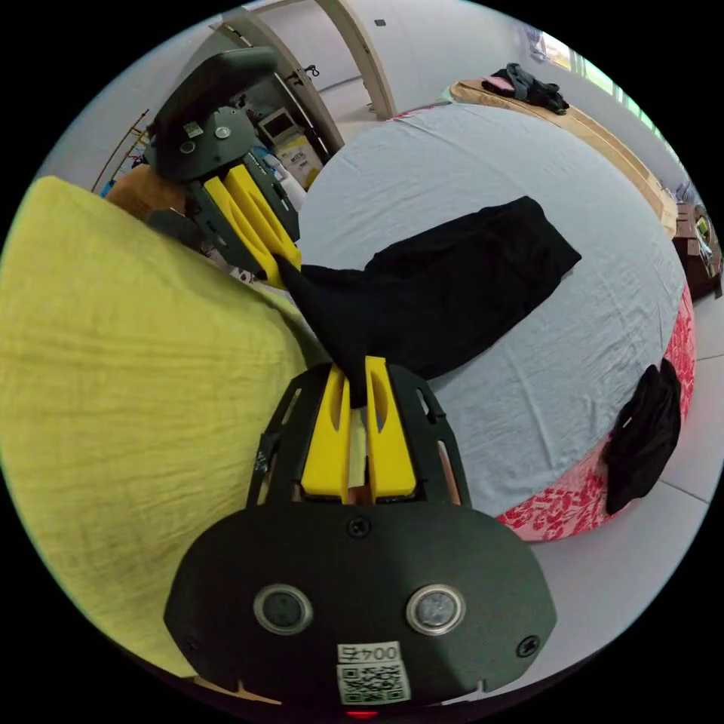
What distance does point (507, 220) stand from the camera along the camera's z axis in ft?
1.021

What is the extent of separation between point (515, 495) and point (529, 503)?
0.047m

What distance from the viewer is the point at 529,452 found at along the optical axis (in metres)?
0.303

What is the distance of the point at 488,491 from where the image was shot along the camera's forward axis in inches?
12.61

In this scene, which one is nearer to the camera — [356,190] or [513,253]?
[513,253]

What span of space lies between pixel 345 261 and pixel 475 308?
0.294 metres

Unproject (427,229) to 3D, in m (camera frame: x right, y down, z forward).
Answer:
(0.143, -0.300, 0.391)

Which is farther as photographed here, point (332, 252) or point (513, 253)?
point (332, 252)

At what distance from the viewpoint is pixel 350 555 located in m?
0.039

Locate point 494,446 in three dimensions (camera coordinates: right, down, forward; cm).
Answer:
(24.5, 14.5, 32.6)

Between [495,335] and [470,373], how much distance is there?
85mm

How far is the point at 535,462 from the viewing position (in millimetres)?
296

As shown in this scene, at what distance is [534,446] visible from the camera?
0.301 metres

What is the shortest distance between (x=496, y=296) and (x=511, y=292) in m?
0.035

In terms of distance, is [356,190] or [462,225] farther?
[356,190]

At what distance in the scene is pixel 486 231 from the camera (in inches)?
12.95

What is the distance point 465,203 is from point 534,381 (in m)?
0.419

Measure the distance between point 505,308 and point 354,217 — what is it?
40.5cm

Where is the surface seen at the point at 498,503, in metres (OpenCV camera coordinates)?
(0.270, 0.269, 0.310)

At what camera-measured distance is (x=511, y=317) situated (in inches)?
12.77

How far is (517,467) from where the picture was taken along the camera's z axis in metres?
0.307
